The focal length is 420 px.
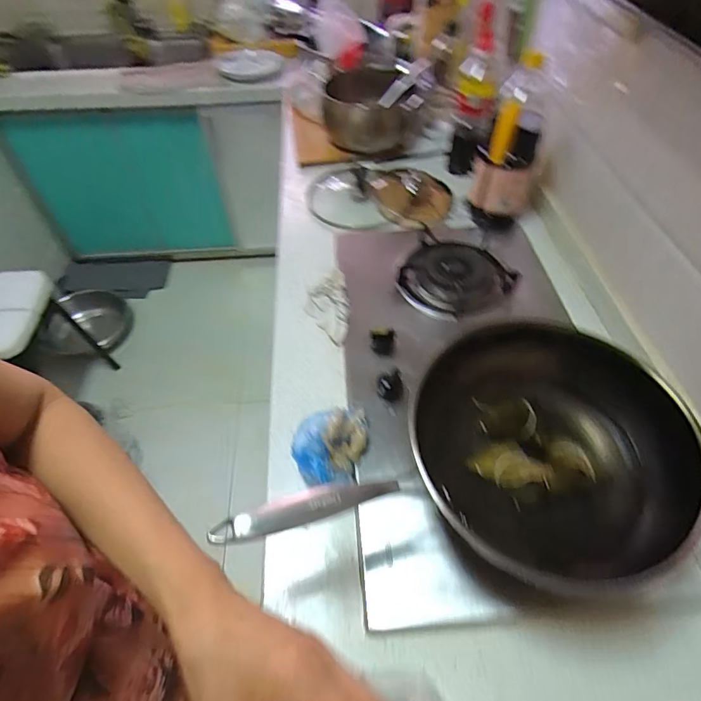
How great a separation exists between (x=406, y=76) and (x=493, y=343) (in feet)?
2.993

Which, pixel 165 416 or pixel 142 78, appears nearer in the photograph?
pixel 142 78

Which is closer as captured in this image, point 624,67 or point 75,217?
point 624,67

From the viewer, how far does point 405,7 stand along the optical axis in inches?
65.36

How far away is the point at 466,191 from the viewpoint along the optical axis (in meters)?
1.058

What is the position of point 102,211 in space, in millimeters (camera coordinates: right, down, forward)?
(-1073, -602, 1835)

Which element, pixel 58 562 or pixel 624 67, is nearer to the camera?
pixel 58 562

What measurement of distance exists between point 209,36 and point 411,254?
1.336 metres

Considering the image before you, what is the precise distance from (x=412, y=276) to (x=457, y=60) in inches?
27.58

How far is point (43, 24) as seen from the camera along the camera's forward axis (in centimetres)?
135.2

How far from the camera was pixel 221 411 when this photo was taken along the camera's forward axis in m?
1.526

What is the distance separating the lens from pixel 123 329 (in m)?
1.785

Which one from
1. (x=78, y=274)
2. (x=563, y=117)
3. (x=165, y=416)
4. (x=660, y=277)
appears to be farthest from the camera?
(x=78, y=274)

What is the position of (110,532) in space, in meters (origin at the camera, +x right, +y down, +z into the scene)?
(-0.159, 0.120, 0.280)

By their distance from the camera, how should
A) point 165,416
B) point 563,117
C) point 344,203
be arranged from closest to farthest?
point 563,117, point 344,203, point 165,416

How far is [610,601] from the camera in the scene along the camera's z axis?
1.578 ft

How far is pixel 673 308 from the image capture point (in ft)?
2.262

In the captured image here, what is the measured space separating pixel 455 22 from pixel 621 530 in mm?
1311

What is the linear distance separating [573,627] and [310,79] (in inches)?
50.80

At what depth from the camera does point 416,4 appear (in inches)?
55.06

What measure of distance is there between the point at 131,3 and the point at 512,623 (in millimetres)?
1929

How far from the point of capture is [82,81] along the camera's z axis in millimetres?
1278

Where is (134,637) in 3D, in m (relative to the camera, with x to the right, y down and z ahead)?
(-0.167, 0.222, 0.328)
